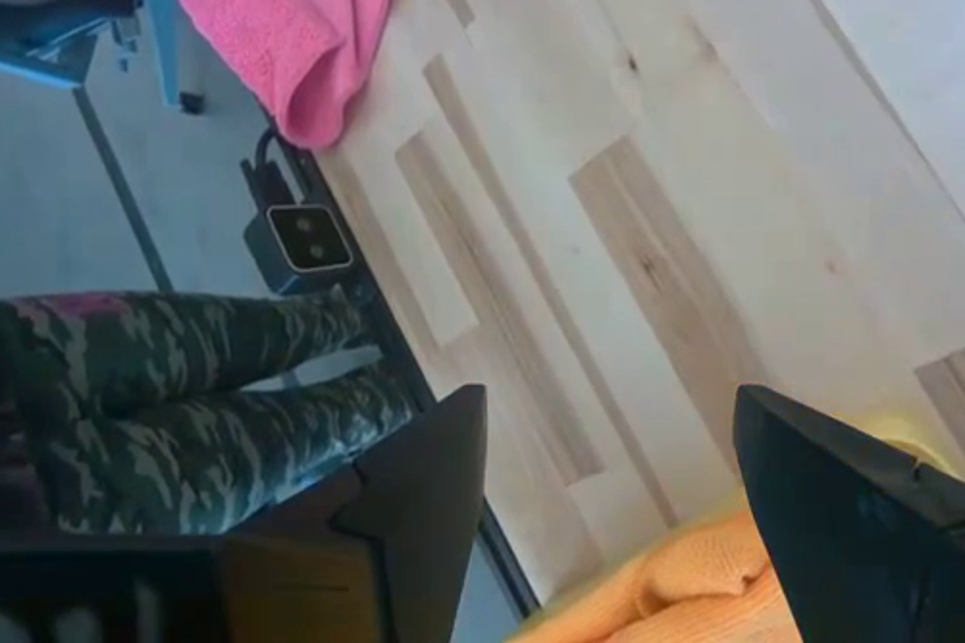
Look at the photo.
Estimate how far from the lens the orange cloth towel at pixel 696,591 is.

26.2 centimetres

Estimate how far from the lens the pink towel at pixel 286,6 is.

37.1 centimetres

How far must the end effector travel sideways and vertically to aim directly at the pink towel at pixel 286,6?

left: 16.9 centimetres; up: 9.0 centimetres

